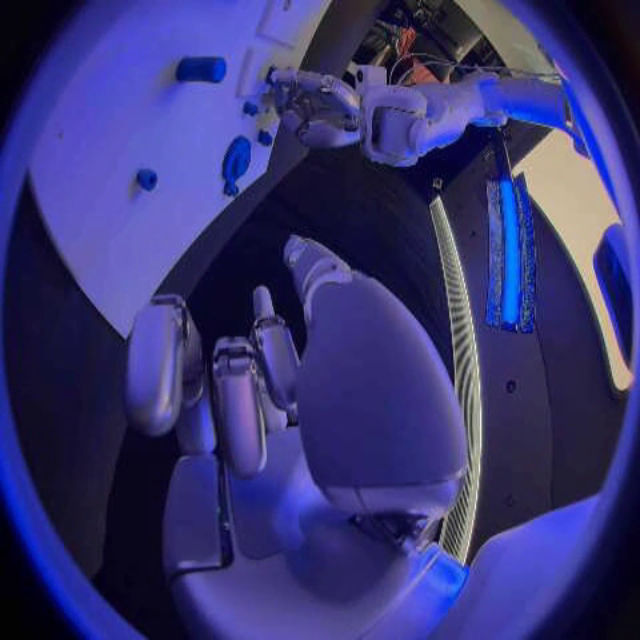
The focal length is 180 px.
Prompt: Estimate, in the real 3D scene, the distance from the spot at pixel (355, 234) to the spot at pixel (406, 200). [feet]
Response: About 4.7 feet.

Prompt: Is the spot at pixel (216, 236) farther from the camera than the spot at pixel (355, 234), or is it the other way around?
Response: The spot at pixel (355, 234).

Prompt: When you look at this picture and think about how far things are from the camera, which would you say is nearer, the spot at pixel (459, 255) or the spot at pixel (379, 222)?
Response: The spot at pixel (379, 222).

